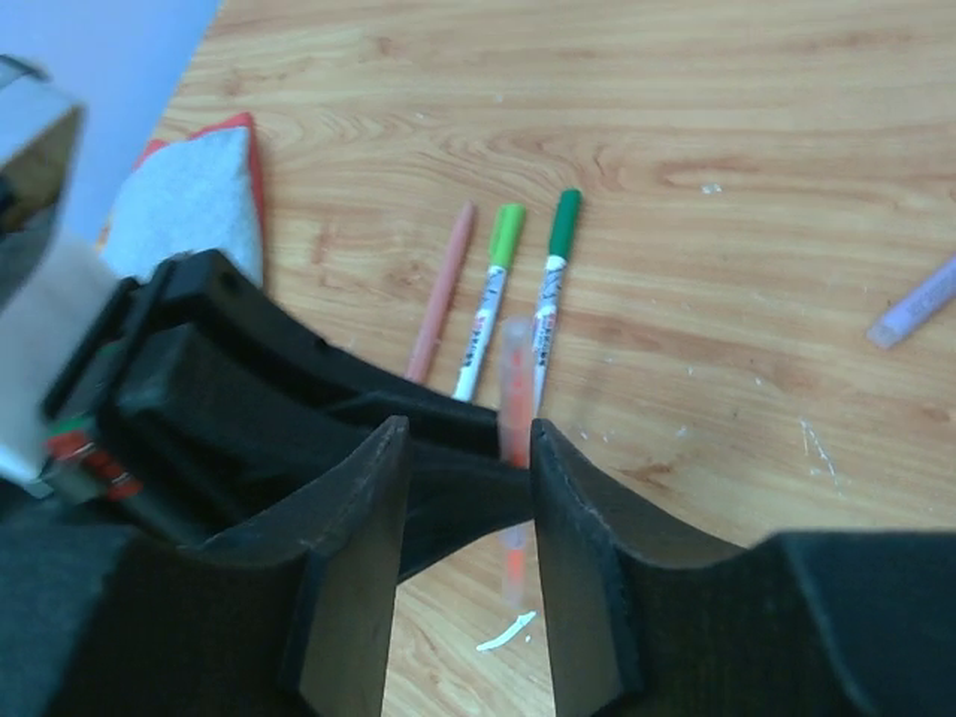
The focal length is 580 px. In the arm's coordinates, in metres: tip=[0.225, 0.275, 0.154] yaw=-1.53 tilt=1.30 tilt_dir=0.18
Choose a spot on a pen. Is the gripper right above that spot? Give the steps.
Pen: pixel (510, 220)
Spot straight below the gripper: (485, 449)
Offset right in the image: about -0.037 m, ignoring height (the point only appears right of the landing spot because of the viewpoint)
Offset up in the image: about 0.165 m
Image right, in the arm's axes = (cos(yaw), sin(yaw)) = (cos(-1.53), sin(-1.53)) = (0.041, -0.999)
Image up, in the arm's axes = (-sin(yaw), cos(yaw)) = (0.999, 0.041)
Move = offset right * image right + offset up * image up = -0.037 * (0.041, -0.999) + 0.165 * (0.999, 0.041) = (0.163, 0.044) m
Target = tip + move = (0.225, 0.275) + (0.163, 0.044) = (0.388, 0.319) m
Length of the move = sqrt(0.163^2 + 0.044^2) = 0.169 m
Lined up (within 0.02 m)? 0.169 >= 0.02, so no
